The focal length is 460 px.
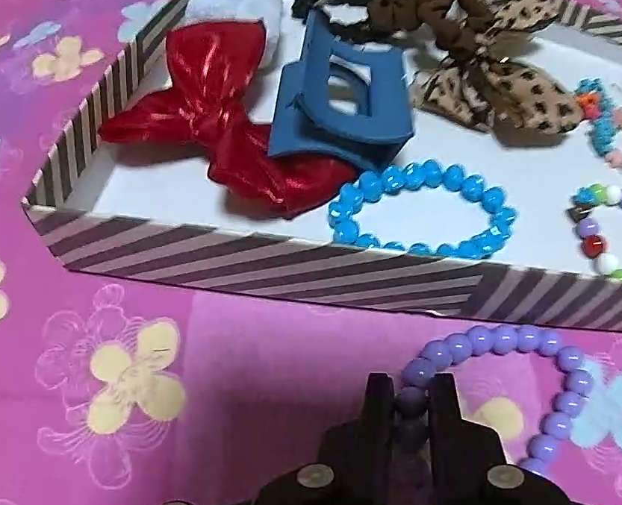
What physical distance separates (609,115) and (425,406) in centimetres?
19.1

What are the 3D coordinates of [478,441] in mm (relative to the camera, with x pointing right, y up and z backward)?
(34, -40, -86)

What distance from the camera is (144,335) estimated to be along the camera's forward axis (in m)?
0.145

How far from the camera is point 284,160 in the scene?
0.552ft

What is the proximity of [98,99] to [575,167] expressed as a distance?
0.215m

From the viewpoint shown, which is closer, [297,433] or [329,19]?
[297,433]

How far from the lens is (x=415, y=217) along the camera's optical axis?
171 millimetres

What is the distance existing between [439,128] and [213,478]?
171 millimetres

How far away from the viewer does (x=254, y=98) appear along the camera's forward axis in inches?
8.28

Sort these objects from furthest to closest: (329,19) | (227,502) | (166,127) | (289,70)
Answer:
(329,19), (289,70), (166,127), (227,502)

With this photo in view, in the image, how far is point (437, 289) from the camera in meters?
0.128

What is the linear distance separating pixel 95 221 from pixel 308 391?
8.2 cm

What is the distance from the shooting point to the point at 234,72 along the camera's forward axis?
179 millimetres

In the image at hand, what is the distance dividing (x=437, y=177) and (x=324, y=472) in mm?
130

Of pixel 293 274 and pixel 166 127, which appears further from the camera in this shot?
pixel 166 127

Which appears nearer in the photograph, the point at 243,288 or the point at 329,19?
the point at 243,288

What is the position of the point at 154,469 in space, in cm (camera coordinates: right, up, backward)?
(-5.0, -6.3, -12.1)

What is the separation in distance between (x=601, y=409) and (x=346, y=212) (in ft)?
0.376

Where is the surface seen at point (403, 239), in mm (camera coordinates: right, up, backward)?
(34, 5, -165)

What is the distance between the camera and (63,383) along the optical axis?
135mm

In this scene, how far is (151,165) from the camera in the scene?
0.607 ft

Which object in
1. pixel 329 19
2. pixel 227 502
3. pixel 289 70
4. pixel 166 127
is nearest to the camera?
pixel 227 502

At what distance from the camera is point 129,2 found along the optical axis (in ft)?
0.929
